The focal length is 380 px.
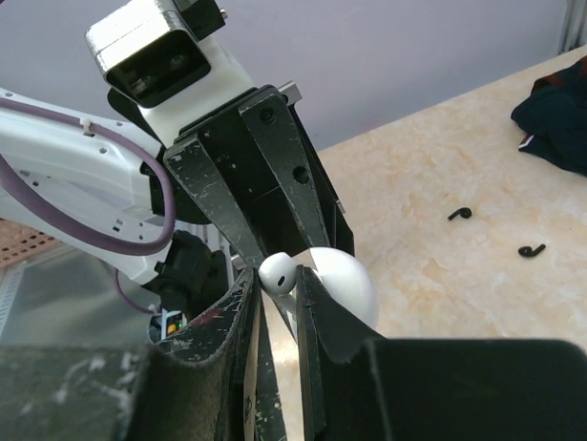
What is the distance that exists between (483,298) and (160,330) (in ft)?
1.52

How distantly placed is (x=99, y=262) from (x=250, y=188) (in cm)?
63.7

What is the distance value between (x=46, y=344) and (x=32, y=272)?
21.0cm

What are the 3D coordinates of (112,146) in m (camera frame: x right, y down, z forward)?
(-0.152, -0.062, 0.312)

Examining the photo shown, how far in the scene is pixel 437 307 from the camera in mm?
470

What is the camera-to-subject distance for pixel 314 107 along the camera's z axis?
0.73 m

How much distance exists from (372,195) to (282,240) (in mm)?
419

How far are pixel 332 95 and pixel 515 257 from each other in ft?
1.40

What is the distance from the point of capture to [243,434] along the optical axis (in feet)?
0.23

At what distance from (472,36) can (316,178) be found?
666 millimetres

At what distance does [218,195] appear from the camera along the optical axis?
0.608 ft

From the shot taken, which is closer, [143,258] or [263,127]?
[263,127]

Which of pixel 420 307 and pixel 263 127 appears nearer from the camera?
pixel 263 127

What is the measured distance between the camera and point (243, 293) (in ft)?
0.36

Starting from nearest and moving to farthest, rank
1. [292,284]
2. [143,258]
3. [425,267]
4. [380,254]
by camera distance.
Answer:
[292,284]
[143,258]
[425,267]
[380,254]

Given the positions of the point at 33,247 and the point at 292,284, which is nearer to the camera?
the point at 292,284

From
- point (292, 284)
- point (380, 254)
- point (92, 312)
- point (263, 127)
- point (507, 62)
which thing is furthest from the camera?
point (507, 62)

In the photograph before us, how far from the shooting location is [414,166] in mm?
627

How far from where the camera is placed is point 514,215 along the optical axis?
1.687 feet

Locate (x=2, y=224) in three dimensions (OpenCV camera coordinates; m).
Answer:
(-0.571, 0.008, 0.722)

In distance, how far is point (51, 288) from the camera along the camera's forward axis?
0.72 m

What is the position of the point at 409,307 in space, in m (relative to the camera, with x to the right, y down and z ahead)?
(0.150, 0.113, 0.481)

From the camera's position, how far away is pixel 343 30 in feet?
2.07
